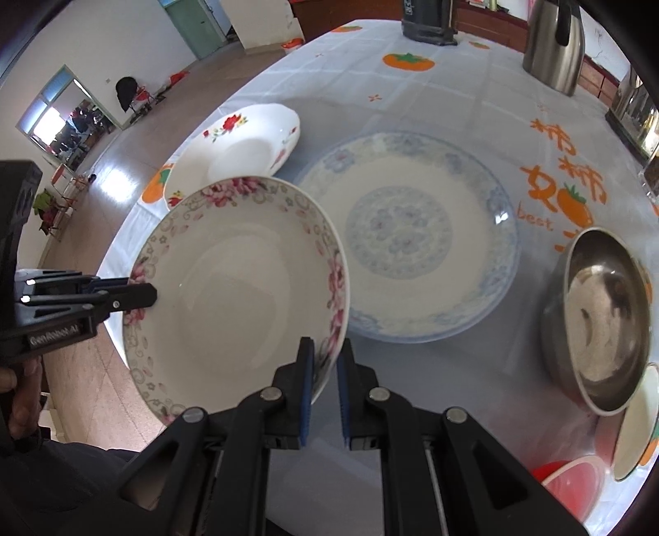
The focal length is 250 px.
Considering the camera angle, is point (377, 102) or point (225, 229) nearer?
point (225, 229)

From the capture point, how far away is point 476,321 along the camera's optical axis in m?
0.13

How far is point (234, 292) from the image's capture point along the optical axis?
162 millimetres

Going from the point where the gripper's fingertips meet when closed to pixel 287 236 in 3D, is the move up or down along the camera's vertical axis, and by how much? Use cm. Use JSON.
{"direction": "up", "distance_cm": 6.5}

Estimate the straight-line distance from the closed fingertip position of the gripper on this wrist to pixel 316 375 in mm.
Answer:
17

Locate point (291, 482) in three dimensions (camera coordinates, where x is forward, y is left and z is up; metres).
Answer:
(0.147, 0.023, -0.152)

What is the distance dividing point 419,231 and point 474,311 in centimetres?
7.7

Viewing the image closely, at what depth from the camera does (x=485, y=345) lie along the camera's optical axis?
0.15 meters

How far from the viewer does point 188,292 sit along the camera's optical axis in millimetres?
173

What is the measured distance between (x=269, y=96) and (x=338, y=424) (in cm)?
43.9

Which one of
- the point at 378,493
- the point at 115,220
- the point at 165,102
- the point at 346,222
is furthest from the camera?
the point at 165,102

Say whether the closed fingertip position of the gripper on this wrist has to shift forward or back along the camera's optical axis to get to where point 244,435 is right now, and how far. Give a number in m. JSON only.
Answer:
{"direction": "back", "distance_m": 0.071}

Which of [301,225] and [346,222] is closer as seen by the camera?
[301,225]

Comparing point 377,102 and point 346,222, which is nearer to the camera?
point 346,222

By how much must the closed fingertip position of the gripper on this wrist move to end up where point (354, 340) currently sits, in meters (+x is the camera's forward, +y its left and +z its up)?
(0.044, -0.022, -0.005)

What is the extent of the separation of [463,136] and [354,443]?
11.34 inches

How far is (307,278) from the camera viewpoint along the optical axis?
0.478 feet

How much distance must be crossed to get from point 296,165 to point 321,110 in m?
0.11

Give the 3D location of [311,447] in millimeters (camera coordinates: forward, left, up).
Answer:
(154, 8, -119)

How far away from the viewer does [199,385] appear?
0.14 m

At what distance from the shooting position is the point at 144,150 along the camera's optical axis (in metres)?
2.25

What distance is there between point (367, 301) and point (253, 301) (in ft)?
0.25

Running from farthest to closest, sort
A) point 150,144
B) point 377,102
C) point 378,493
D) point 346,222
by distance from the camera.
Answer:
point 150,144, point 377,102, point 346,222, point 378,493

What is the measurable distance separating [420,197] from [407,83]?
0.23m

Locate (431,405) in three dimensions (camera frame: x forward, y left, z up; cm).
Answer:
(14.5, -7.3, -8.3)

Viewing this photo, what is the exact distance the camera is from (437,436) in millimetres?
63

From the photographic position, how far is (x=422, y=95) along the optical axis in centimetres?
24.3
